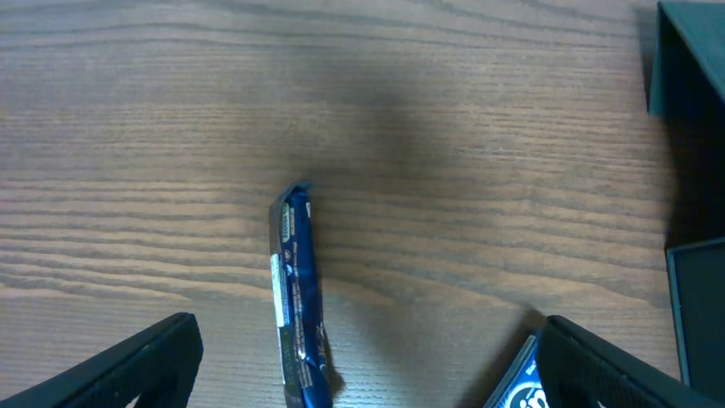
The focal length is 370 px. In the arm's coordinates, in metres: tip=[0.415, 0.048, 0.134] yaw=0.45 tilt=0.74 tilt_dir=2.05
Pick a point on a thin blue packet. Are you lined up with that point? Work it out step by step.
Thin blue packet: at (296, 285)
Where the gripper would land if lowered vertically: (367, 321)
Gap right in the image ≈ -0.041 m
Gap up in the image ≈ 0.021 m
Image right, in the arm's axes = (cos(yaw), sin(yaw)) = (cos(0.45), sin(0.45)) = (0.900, 0.435)
Image up, in the arm's axes = (-sin(yaw), cos(yaw)) = (-0.435, 0.900)
Move = gap right × image right + gap up × image up = -0.041 × (0.900, 0.435) + 0.021 × (-0.435, 0.900) = (-0.046, 0.001) m
New position = tip + move = (0.415, 0.048) + (-0.046, 0.001) = (0.369, 0.049) m
Distance to move = √((-0.046)² + 0.001²) = 0.046 m
Lined up (within 0.02 m)? 0.046 ≥ 0.02, so no
